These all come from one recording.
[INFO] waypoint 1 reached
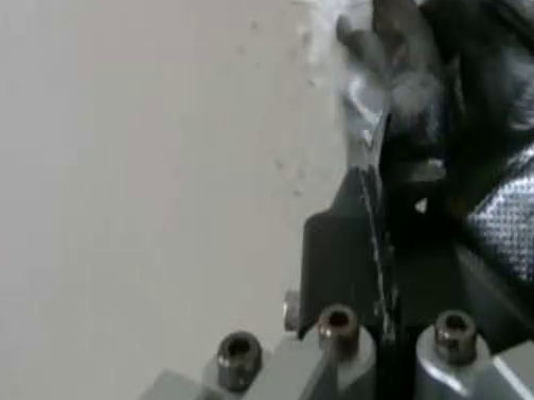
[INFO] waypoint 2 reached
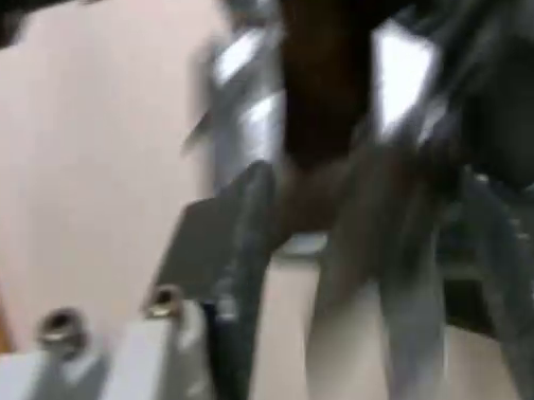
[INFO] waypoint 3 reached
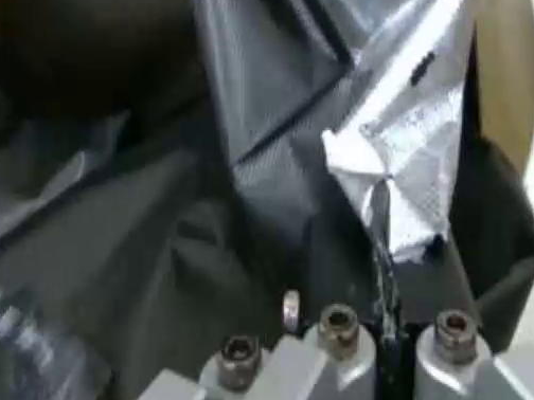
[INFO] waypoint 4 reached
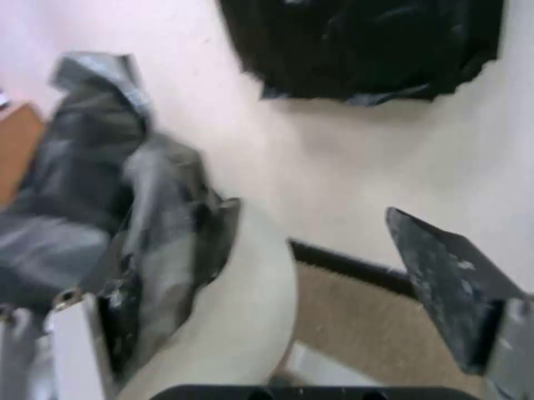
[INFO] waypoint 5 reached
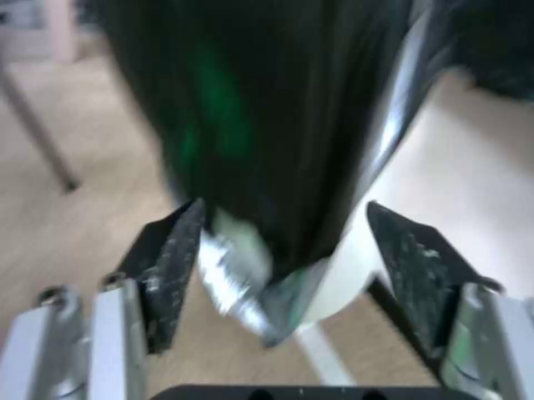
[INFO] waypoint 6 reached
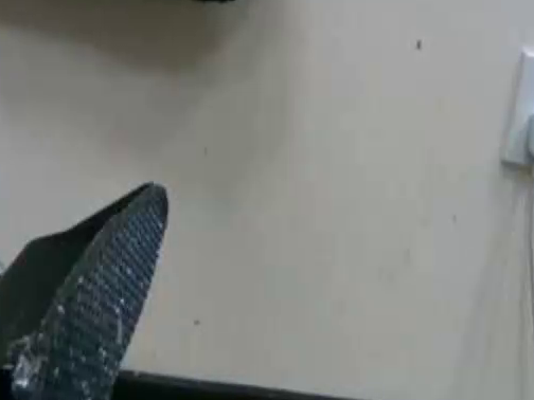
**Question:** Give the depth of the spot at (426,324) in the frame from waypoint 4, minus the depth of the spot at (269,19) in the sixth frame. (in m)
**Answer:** 0.079 meters.

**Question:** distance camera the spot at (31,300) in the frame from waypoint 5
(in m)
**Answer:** 0.531 meters.

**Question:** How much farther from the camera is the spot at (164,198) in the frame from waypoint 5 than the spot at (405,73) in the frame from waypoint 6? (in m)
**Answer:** 0.302 meters.

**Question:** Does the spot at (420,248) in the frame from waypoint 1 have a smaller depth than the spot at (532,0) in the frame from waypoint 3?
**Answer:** Yes.

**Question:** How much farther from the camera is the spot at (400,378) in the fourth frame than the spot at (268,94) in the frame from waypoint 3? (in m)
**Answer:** 0.407 meters.

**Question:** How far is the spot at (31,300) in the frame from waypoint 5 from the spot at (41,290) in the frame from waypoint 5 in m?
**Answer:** 0.022 meters.

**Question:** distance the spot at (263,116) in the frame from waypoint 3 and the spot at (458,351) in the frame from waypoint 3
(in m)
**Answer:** 0.069 meters.

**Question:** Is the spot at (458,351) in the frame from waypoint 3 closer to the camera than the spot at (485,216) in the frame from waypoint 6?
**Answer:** Yes.

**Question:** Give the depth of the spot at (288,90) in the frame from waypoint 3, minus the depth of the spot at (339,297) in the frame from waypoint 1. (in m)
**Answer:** 0.023 meters.

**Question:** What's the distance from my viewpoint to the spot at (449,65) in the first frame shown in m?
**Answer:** 0.131 meters.

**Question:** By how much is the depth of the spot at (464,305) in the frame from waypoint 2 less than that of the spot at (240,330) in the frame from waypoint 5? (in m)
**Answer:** 0.113 meters.

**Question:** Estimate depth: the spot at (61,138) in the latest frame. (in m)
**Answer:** 0.562 meters.

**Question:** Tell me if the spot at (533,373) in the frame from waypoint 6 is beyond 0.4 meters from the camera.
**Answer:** Yes.

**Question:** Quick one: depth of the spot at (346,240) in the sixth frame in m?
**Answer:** 0.561 meters.

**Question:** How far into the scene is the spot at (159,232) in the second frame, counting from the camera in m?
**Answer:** 0.887 meters.

